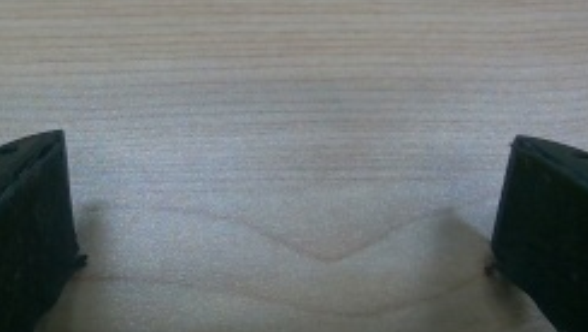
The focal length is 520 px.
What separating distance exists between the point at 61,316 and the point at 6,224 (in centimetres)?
4.0

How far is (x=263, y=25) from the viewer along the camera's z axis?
0.428 feet

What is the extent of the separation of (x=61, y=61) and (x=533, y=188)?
0.342 feet

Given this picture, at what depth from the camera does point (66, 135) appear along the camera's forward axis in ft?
0.371

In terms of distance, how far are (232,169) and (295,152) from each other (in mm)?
15

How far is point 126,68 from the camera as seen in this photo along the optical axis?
0.122 meters

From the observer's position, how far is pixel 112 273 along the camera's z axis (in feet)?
0.338

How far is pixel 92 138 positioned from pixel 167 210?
0.025 m

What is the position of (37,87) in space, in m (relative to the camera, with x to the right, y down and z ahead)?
(-0.061, -0.019, 0.117)

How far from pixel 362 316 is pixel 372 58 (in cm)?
5.9

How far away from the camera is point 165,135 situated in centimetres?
11.6

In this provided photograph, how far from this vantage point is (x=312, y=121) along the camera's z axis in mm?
120

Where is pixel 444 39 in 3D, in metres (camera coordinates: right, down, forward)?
(0.036, -0.031, 0.131)

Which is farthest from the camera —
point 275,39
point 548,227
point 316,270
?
point 275,39

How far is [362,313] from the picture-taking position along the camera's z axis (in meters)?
0.106

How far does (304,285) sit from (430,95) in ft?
0.174

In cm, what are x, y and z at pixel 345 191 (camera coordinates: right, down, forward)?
(1.1, 0.5, 11.5)

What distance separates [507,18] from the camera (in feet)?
0.442

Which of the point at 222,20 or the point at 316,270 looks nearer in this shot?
the point at 316,270

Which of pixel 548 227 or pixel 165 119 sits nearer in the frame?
pixel 548 227

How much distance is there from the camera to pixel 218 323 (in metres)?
0.101

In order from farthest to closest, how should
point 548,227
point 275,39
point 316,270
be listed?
point 275,39, point 316,270, point 548,227
